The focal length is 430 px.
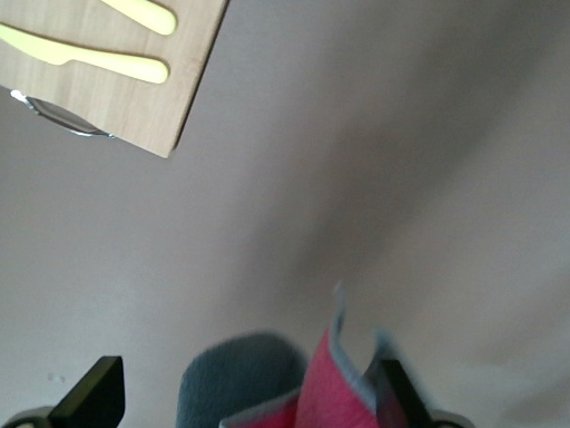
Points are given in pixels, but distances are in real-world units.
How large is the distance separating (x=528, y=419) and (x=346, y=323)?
13.17 inches

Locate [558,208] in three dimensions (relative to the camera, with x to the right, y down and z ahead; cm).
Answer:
(29.6, -0.5, 46.4)

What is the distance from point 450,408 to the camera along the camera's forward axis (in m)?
0.65

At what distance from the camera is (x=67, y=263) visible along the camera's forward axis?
574 millimetres

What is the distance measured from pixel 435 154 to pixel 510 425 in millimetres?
481

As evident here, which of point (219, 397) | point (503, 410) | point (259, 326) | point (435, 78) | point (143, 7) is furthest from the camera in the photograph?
point (503, 410)

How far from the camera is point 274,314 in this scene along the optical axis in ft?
1.93

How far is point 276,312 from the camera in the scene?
1.922 feet

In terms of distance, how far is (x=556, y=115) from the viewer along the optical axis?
41.2 cm

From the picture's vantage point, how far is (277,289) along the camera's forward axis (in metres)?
0.56

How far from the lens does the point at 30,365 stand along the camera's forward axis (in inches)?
27.60

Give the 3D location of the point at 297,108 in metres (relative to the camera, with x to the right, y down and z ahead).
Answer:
(0.013, -0.106, 0.433)

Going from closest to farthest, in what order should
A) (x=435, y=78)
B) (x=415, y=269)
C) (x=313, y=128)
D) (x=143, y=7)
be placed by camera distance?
(x=143, y=7) → (x=435, y=78) → (x=313, y=128) → (x=415, y=269)

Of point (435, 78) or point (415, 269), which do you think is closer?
point (435, 78)

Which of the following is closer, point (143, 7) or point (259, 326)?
point (143, 7)

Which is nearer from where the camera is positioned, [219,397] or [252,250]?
[219,397]

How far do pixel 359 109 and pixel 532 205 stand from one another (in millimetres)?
219

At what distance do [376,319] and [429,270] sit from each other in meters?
0.10

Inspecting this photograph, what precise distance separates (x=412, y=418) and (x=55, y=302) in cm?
62.5

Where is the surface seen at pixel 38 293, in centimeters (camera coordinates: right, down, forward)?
(-35.3, 11.4, 61.0)

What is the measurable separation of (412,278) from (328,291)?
105 millimetres

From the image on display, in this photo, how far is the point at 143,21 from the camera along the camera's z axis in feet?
1.25

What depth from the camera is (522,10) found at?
0.37 meters
